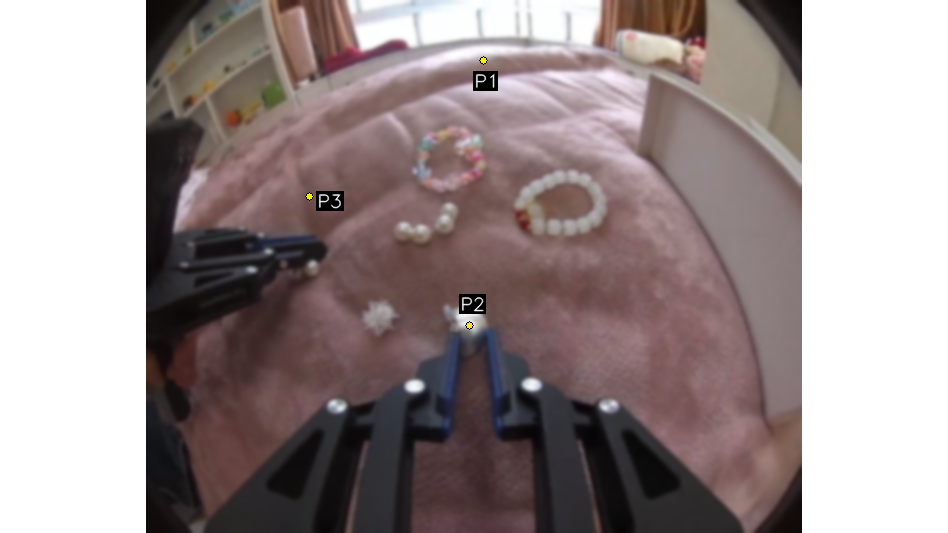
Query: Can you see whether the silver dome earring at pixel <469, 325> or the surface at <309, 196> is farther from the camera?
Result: surface at <309, 196>
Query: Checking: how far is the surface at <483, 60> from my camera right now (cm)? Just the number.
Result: 34.4
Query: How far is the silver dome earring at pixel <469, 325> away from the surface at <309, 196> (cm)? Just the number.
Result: 18.8
